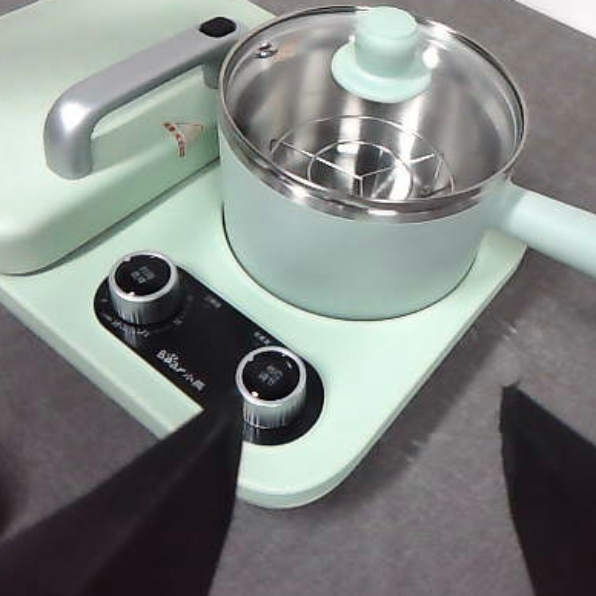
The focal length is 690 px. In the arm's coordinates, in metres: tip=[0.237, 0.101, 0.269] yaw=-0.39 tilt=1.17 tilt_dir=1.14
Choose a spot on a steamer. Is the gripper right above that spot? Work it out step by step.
Steamer: pixel (358, 251)
Going straight down, the gripper lands: below the image
Error right in the image ≈ 0.006 m
Error up in the image ≈ 0.162 m
Image right, in the arm's axes = (cos(yaw), sin(yaw)) = (cos(-0.39), sin(-0.39)) = (0.925, -0.380)
Image up, in the arm's axes = (-sin(yaw), cos(yaw)) = (0.380, 0.925)
Move = error right · image right + error up · image up = 0.006 · (0.925, -0.380) + 0.162 · (0.380, 0.925) = (0.067, 0.148) m
Target = tip + move = (0.237, 0.101) + (0.067, 0.148) = (0.304, 0.249) m
Length of the move = √(0.067² + 0.148²) = 0.162 m
Lined up (within 0.02 m)? 0.162 ≥ 0.02, so no
